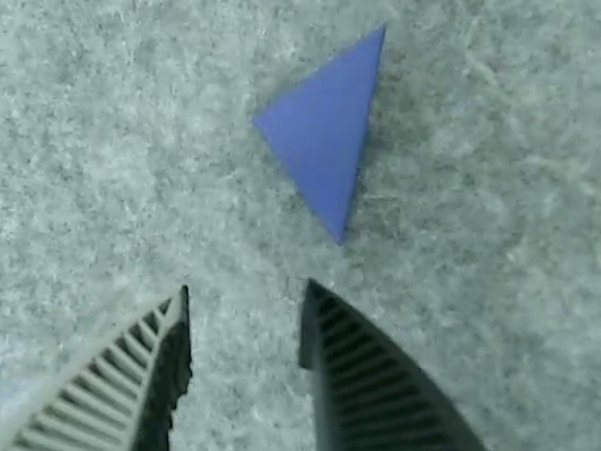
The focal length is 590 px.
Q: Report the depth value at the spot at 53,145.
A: The spot at 53,145 sits about 185 mm away.
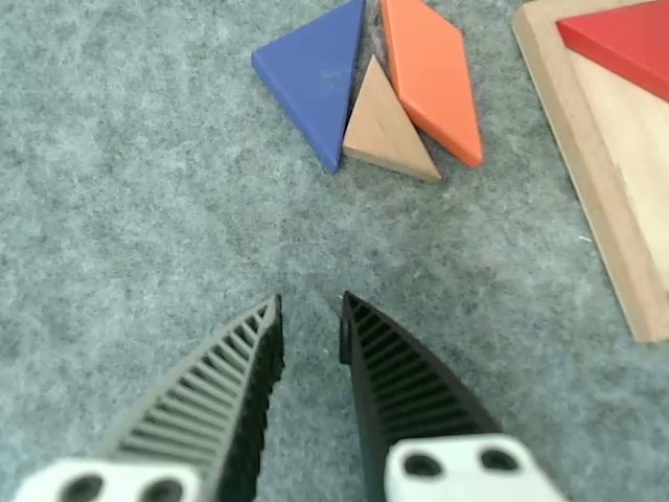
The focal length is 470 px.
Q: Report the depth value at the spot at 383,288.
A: The spot at 383,288 sits about 152 mm away.
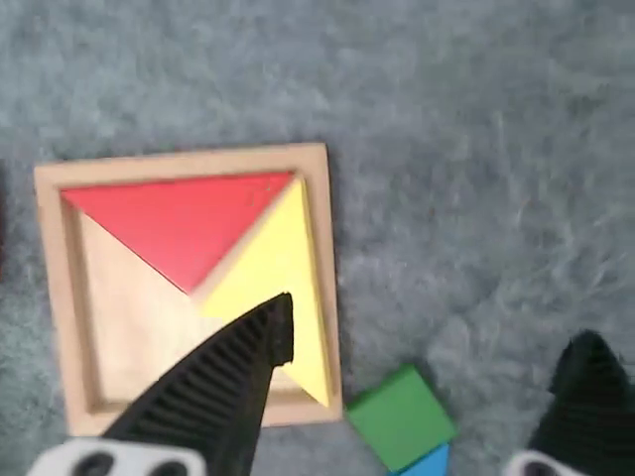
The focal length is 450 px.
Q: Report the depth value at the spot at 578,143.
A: The spot at 578,143 sits about 187 mm away.
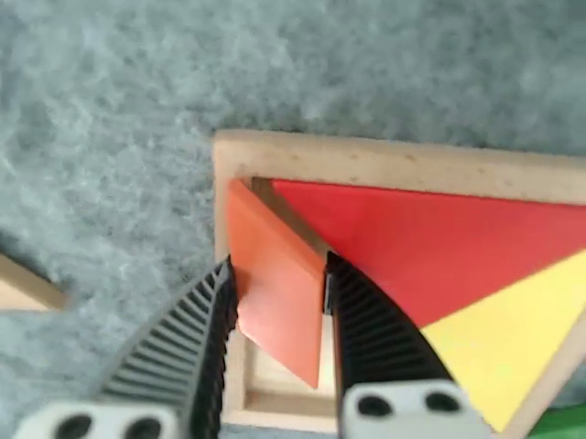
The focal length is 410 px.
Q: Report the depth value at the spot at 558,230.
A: The spot at 558,230 sits about 110 mm away.
